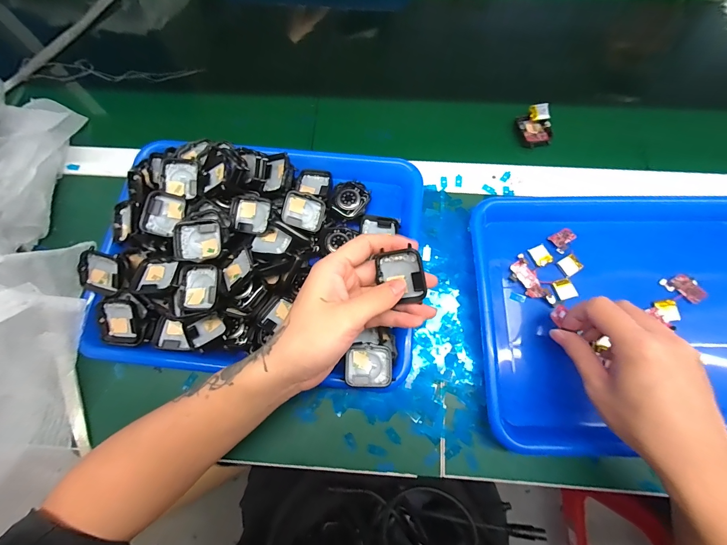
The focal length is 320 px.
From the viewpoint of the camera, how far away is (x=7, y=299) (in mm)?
257

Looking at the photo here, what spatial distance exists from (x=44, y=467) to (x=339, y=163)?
17.05 inches

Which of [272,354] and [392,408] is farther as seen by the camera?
[392,408]

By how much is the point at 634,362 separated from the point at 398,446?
0.674 ft

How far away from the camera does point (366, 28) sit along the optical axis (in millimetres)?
935

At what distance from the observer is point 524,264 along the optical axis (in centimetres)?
33.7

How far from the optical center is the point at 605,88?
949 mm

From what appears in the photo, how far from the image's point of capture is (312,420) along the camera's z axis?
0.314m

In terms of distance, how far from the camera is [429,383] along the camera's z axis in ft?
1.048

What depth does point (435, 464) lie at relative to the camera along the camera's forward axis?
0.300 meters

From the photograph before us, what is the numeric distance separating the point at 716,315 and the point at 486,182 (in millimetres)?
307

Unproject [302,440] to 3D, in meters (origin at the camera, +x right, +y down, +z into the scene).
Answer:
(-0.060, 0.165, 0.311)

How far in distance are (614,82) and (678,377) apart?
1.095 m

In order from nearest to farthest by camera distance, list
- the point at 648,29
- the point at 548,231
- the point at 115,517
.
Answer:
1. the point at 115,517
2. the point at 548,231
3. the point at 648,29

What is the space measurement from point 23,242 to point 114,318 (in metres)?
0.158

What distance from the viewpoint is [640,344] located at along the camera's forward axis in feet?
0.728

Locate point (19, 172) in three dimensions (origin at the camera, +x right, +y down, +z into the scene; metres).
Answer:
(-0.371, -0.108, 0.343)

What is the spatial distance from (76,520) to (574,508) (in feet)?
3.236

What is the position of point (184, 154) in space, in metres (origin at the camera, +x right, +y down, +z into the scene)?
(-0.194, -0.128, 0.344)

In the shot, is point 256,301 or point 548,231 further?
point 548,231

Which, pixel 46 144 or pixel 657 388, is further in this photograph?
pixel 46 144

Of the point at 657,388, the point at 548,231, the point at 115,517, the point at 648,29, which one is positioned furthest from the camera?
the point at 648,29

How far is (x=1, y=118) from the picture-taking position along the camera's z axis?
1.101 feet
